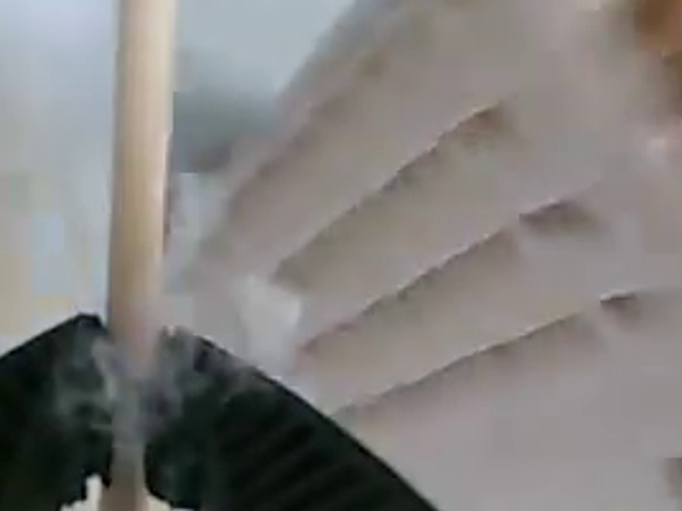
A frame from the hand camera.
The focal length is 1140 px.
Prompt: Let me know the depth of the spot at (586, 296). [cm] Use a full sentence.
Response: The range from the camera to the spot at (586, 296) is 17.2cm.

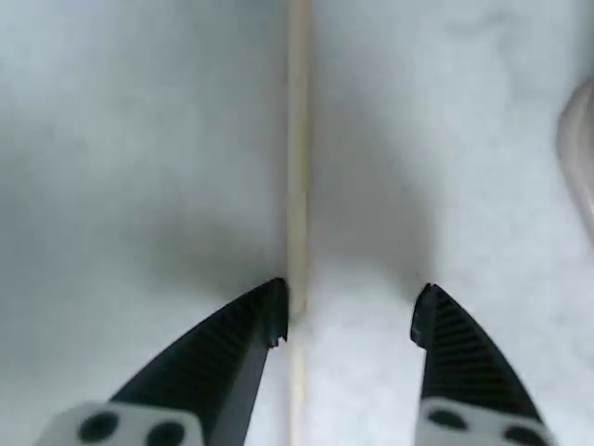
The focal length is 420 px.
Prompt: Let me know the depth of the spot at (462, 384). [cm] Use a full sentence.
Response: The range from the camera to the spot at (462, 384) is 8.8cm.

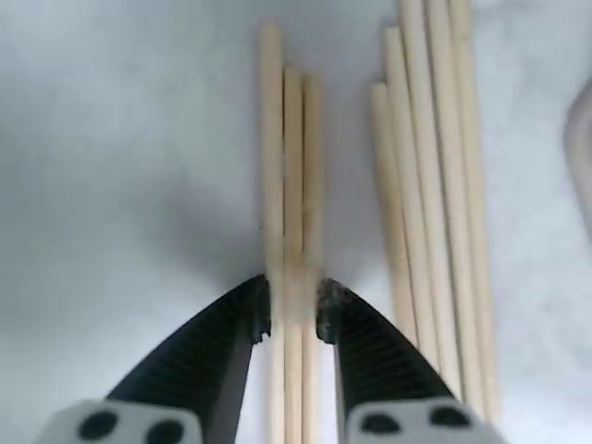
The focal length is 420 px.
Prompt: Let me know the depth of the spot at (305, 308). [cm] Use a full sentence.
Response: The range from the camera to the spot at (305, 308) is 12.9cm.

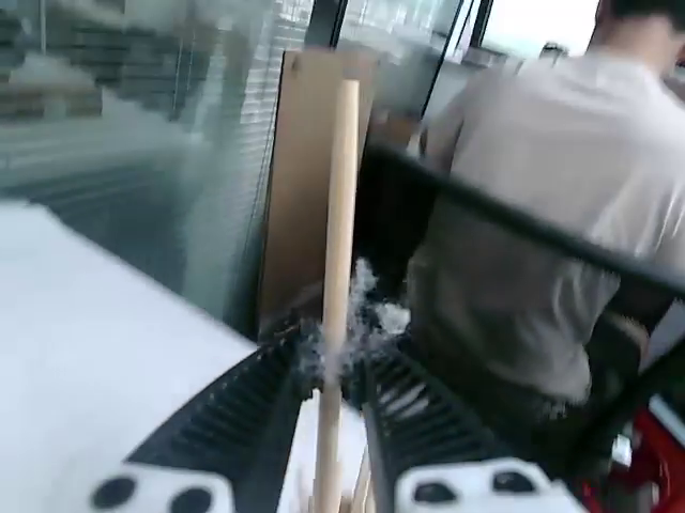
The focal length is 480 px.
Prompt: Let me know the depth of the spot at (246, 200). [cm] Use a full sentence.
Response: The range from the camera to the spot at (246, 200) is 128.5cm.

